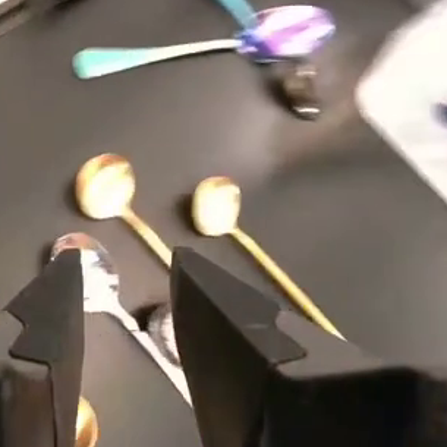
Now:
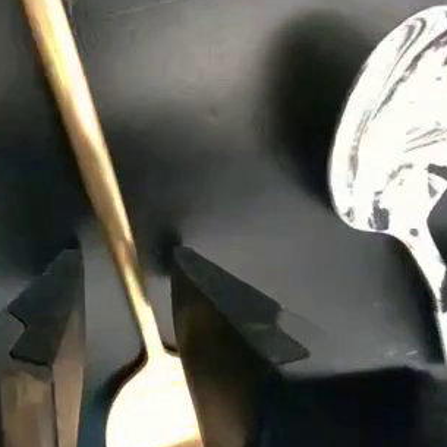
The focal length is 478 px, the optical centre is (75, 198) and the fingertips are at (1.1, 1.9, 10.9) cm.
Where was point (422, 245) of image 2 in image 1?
[121, 313]
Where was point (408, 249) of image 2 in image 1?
[116, 315]
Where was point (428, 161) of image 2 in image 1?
[109, 283]
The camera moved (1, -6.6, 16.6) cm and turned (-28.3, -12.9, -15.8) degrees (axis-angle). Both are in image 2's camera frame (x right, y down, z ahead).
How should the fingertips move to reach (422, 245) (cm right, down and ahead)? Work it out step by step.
In image 1: (121, 313)
Lens distortion: small
With the camera's turn undone = (121, 313) rotated by (28.3, 12.9, 15.8) degrees = (233, 98)
Parallax in x = 233 - 422 = -189 px
Pixels from centre = 233 - 75 = 158 px
Depth = (focal length × move right - pixels from centre × move ahead) / parallax = (478 × 1 - 158 × 16.6) / (-189) = (478 - 2622.8) / (-189) = -2144.8 / (-189) = 11.3 cm
Right of the camera = (x - centre x) × depth / focal length = (422 - 75) × 11.3 / 478 = 8.2 cm
Down from the camera = (y - centre y) × depth / focal length = (245 - 198) × 11.3 / 478 = 1.1 cm
Offset = (right, down, depth) - fingertips = (8.2, 1.1, 11.3) - (1.1, 1.9, 10.9) = (7.1, -0.8, 0.4) cm
Would closing now pinch that exact spot? no
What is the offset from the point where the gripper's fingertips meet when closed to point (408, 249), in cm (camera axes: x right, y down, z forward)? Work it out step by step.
In image 1: (116, 315)
Lens distortion: small
With the camera's turn undone = (116, 315) rotated by (28.3, 12.9, 15.8) degrees = (227, 99)
Parallax in x = 227 - 408 = -181 px
Pixels from centre = 227 - 75 = 152 px
Depth = (focal length × move right - pixels from centre × move ahead) / parallax = (478 × 1 - 152 × 16.6) / (-181) = (478 - 2523.2) / (-181) = -2045.2 / (-181) = 11.3 cm
Right of the camera = (x - centre x) × depth / focal length = (408 - 75) × 11.3 / 478 = 7.9 cm
Down from the camera = (y - centre y) × depth / focal length = (249 - 198) × 11.3 / 478 = 1.2 cm
Offset = (right, down, depth) - fingertips = (7.9, 1.2, 11.3) - (1.1, 1.9, 10.9) = (6.8, -0.7, 0.4) cm
Would closing now pinch that exact spot? no
